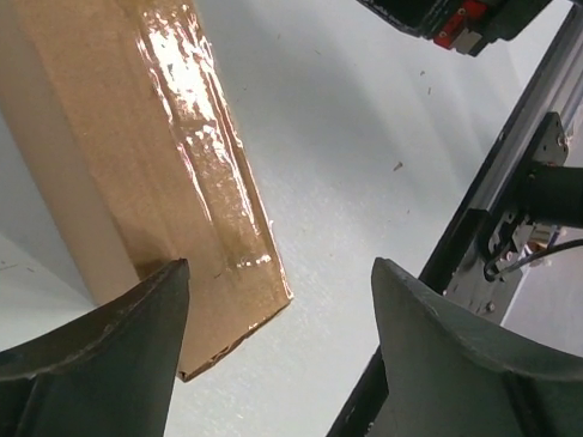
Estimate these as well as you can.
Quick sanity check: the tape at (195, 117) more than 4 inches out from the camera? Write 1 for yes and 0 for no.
1
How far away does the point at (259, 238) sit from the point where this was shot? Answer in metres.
0.170
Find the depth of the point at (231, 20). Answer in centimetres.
25.4
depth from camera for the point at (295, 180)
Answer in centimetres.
29.9
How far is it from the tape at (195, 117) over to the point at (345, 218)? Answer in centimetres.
20.4
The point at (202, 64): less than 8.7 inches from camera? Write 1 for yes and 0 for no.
1
